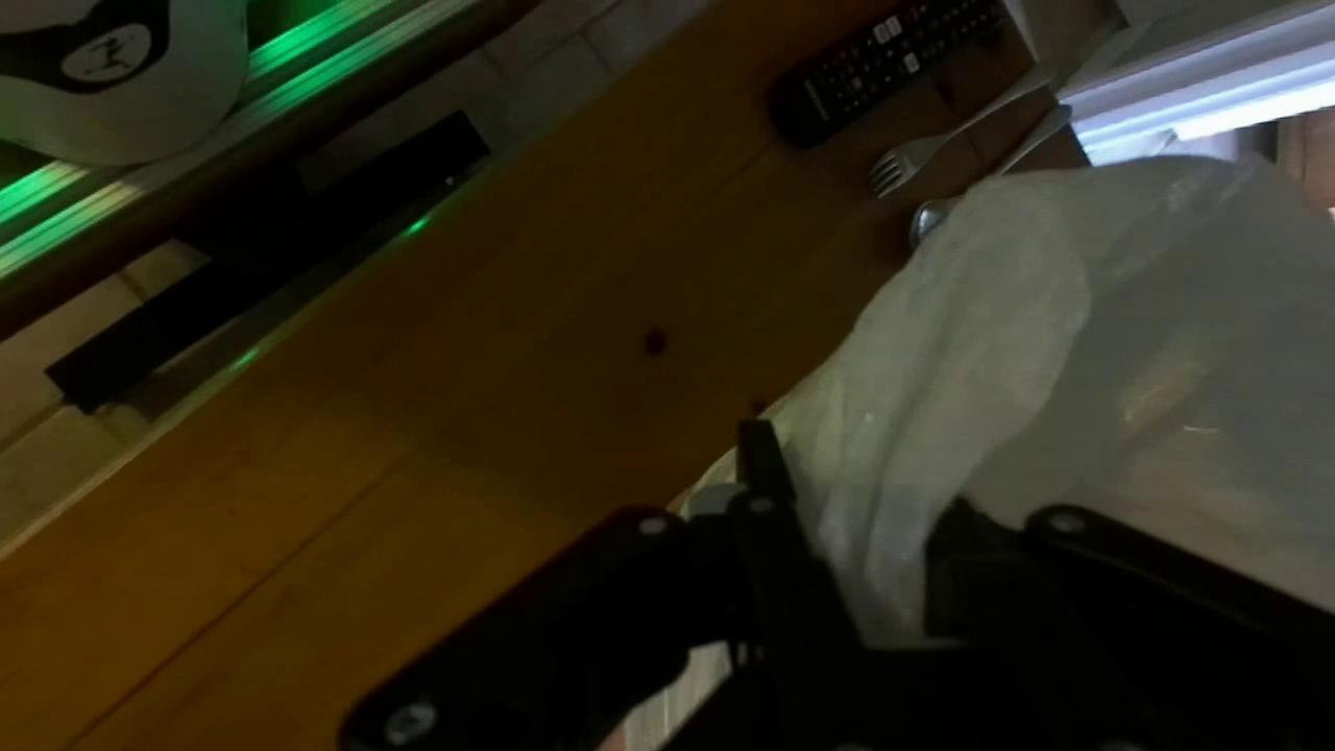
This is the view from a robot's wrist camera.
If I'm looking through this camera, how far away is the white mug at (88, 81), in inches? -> 13.0 inches
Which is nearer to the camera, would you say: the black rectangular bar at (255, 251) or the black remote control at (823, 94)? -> the black remote control
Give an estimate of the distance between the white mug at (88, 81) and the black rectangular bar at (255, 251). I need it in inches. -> 20.4 inches
